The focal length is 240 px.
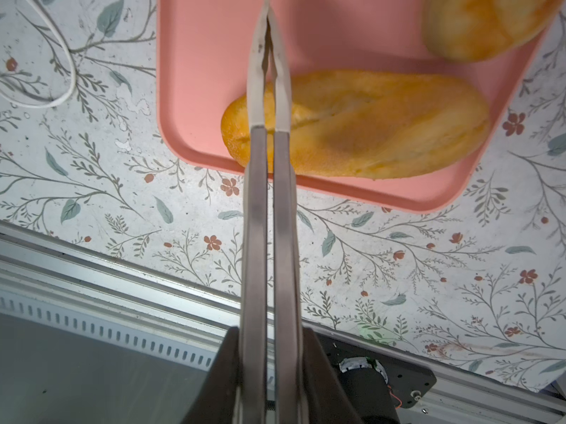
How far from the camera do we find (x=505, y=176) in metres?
0.225

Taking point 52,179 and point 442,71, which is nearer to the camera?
point 442,71

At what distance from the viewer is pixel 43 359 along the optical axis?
321 millimetres

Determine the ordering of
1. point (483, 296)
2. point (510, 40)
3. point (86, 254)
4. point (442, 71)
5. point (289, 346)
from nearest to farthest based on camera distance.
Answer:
point (289, 346)
point (510, 40)
point (442, 71)
point (86, 254)
point (483, 296)

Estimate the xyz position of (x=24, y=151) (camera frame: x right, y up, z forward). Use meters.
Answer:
(-0.244, 0.054, 0.211)

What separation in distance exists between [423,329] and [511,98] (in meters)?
0.243

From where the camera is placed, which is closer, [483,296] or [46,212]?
[46,212]

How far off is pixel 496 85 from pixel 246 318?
24.6cm

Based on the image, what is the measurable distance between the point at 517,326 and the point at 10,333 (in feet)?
2.106

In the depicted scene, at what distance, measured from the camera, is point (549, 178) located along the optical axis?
0.743 ft

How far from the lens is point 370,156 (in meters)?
0.163

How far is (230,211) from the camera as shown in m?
0.237

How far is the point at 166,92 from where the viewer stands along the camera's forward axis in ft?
0.611

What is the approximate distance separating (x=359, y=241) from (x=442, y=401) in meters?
0.289

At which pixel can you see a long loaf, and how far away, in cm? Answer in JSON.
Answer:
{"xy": [375, 124], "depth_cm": 15.4}

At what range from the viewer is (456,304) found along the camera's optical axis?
0.933 ft

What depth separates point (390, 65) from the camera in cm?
18.6

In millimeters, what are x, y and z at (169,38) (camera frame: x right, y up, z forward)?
(-87, 124, 173)
